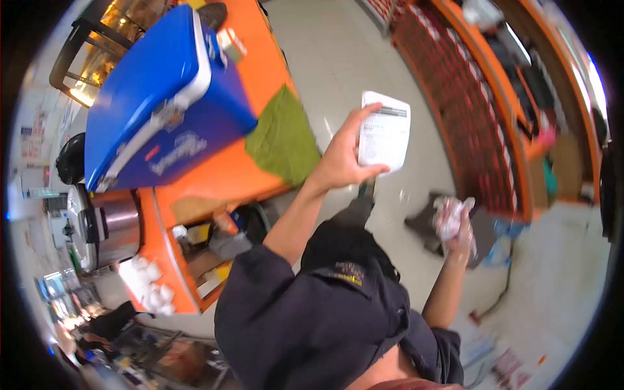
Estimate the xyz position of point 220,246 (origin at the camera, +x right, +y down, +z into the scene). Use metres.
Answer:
(-0.504, 0.286, 0.954)

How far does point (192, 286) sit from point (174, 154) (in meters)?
0.612

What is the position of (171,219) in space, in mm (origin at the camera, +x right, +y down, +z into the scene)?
(-570, 104, 636)

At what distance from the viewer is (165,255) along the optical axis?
65.3 cm

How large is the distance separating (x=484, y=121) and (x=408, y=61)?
2.910ft

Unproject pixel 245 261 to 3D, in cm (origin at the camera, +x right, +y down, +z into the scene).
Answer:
(-12.8, 12.6, 33.6)

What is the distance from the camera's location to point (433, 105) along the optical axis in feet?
3.841

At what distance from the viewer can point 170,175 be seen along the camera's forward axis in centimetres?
53.5

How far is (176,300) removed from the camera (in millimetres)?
657

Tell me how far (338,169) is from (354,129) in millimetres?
64

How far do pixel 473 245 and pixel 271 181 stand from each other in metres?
0.574

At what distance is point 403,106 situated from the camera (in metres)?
0.264

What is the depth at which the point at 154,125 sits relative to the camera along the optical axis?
0.269m

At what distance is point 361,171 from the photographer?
29.4 cm

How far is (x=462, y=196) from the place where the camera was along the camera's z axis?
112.0 cm

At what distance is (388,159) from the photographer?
300 millimetres
